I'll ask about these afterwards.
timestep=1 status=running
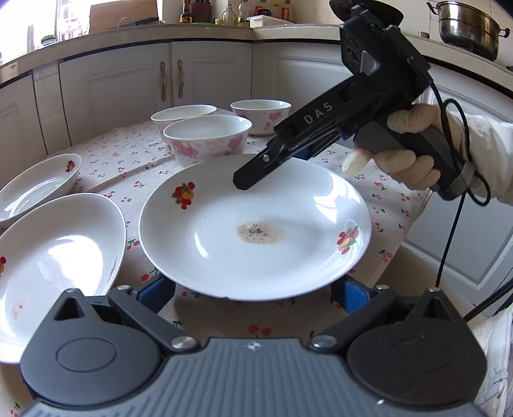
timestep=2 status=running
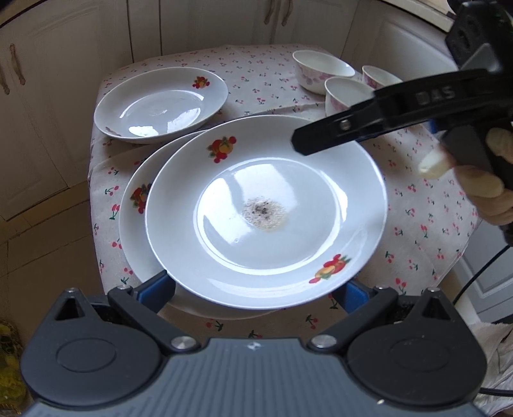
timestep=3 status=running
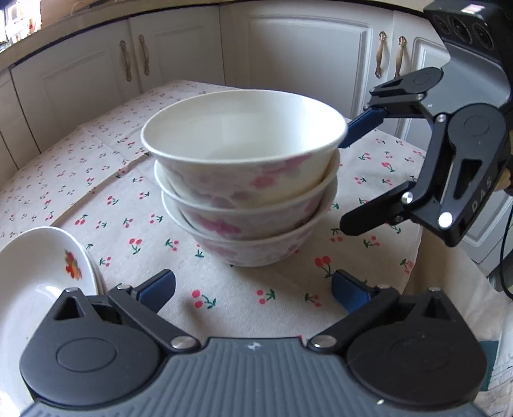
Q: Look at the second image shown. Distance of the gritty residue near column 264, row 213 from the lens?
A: 18.9 centimetres
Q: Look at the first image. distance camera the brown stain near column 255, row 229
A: 18.9 centimetres
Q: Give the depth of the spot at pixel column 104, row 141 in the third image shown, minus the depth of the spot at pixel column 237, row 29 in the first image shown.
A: -37.1 centimetres
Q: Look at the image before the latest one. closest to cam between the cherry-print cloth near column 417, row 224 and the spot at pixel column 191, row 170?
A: the spot at pixel column 191, row 170
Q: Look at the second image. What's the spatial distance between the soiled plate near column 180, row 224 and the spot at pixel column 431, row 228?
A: 27.9 centimetres
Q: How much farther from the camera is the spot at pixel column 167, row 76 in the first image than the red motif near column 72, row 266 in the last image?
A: 53.9 centimetres
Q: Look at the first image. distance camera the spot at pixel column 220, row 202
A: 21.5 centimetres
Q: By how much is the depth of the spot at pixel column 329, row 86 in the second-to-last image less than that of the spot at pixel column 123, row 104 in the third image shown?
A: 14.9 centimetres
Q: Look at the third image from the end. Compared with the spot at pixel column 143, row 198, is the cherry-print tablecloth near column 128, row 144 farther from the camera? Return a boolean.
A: true
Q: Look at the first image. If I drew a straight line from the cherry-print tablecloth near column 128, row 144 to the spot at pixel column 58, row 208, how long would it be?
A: 25.0 centimetres
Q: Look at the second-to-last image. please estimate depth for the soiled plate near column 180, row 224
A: 17.4 centimetres
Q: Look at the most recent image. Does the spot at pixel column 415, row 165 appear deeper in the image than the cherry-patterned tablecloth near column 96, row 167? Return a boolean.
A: false
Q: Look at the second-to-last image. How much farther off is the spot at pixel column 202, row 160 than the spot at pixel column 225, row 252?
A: 2.7 centimetres
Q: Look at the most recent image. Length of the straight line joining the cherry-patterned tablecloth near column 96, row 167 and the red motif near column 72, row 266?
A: 19.3 centimetres
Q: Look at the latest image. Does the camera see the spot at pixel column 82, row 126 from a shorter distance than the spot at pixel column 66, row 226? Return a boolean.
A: false
